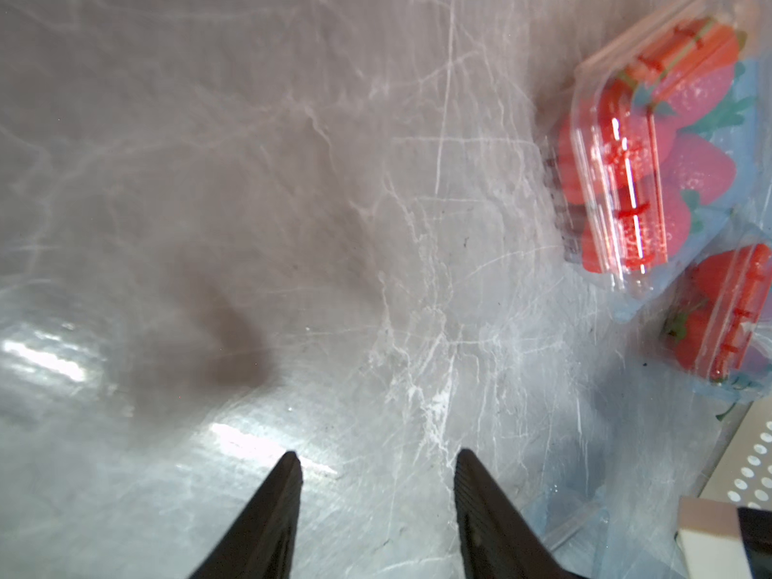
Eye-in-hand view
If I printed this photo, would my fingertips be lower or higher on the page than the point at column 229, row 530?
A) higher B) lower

A

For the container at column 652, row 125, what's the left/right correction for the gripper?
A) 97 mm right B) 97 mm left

A

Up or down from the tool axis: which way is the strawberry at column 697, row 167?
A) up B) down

A

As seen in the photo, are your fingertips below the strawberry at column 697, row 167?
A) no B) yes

B

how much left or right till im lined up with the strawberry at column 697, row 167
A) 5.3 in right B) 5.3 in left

A

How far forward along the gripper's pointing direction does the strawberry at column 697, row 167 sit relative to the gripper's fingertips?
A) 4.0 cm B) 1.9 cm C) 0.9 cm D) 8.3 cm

D

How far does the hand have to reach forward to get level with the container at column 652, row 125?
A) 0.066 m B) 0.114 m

A

